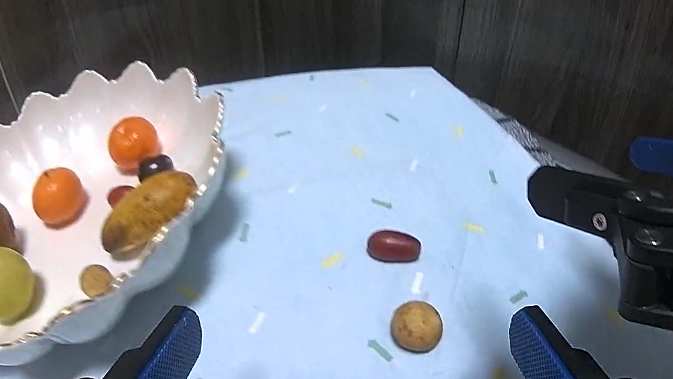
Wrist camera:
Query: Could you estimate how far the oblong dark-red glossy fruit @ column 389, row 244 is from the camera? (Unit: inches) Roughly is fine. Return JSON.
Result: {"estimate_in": 9}
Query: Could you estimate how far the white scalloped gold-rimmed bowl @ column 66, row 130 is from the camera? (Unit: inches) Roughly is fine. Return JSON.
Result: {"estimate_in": 11}
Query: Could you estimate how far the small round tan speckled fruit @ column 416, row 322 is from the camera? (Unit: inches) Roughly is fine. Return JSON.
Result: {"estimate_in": 7}
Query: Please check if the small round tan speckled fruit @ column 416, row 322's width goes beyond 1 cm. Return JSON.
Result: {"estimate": true}
